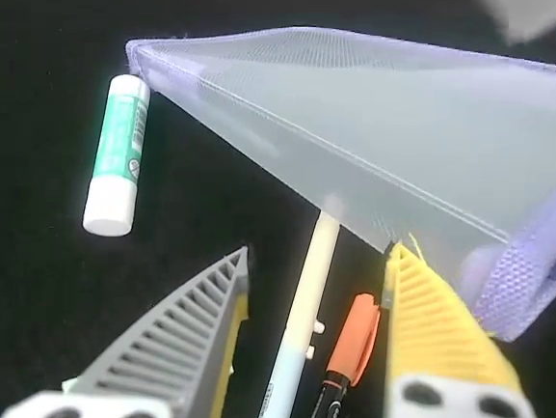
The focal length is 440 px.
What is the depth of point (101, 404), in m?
0.073
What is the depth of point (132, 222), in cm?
20.8
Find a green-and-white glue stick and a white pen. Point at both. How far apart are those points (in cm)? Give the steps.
Green-and-white glue stick: at (115, 154), depth ≈ 21.2 cm
White pen: at (304, 323), depth ≈ 20.6 cm
Offset in the image plane ≈ 12.1 cm
Depth offset = 21.2 − 20.6 = 0.6 cm
Distance = √(offset in the image plane² + depth offset²) = √(12.1² + 0.6²) = 12.1 cm
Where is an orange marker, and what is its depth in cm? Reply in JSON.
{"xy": [344, 348], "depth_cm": 20.1}
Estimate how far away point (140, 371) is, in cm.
8.4
